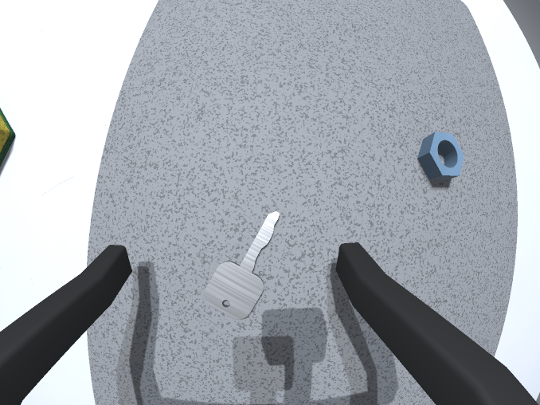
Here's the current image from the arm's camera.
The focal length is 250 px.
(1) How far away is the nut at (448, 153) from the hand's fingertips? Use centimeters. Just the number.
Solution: 14.2
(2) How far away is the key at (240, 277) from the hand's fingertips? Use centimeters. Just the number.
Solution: 2.1
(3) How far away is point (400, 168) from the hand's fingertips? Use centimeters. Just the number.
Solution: 10.6
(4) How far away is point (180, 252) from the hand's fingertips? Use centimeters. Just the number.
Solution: 3.6
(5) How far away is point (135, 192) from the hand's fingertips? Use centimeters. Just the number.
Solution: 6.9
